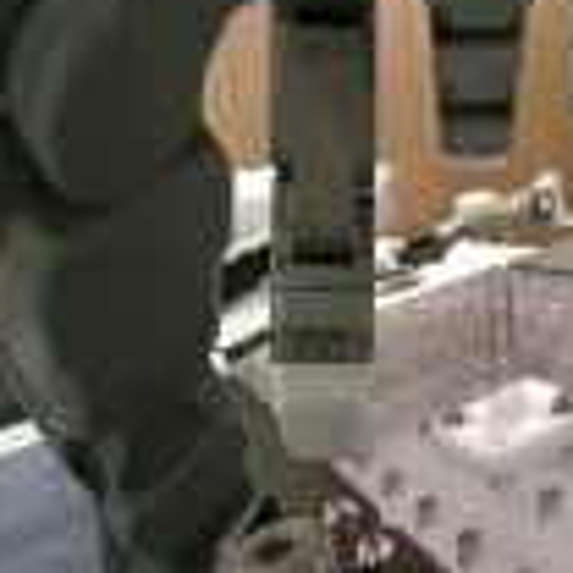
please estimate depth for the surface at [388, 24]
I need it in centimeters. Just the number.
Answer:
273.1
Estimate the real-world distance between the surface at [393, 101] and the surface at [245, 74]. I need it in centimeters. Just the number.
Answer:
53.3
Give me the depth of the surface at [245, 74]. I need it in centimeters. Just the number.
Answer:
259.7
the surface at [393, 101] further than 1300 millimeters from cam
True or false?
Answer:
True
